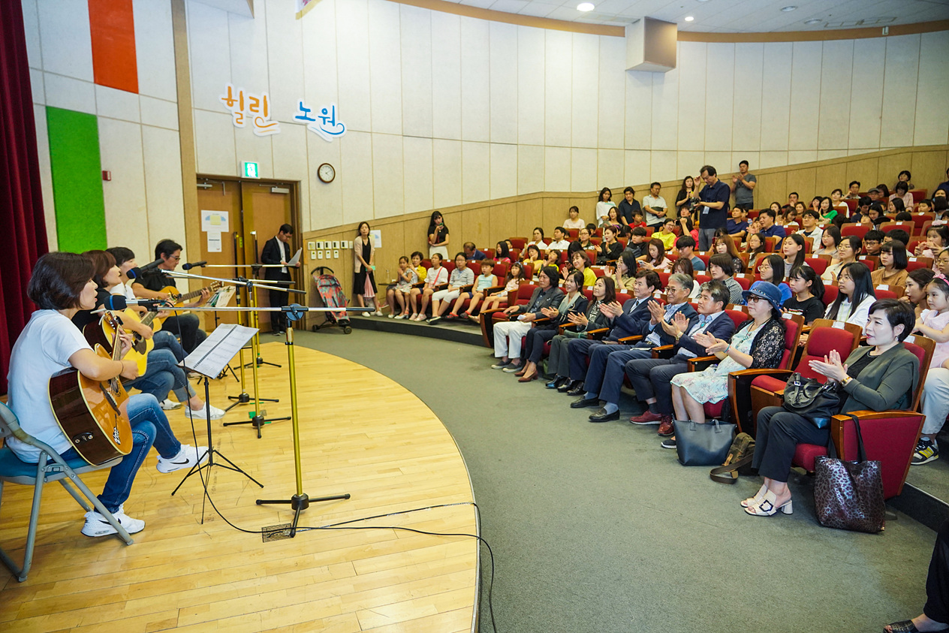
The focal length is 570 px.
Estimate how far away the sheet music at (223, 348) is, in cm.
257.4
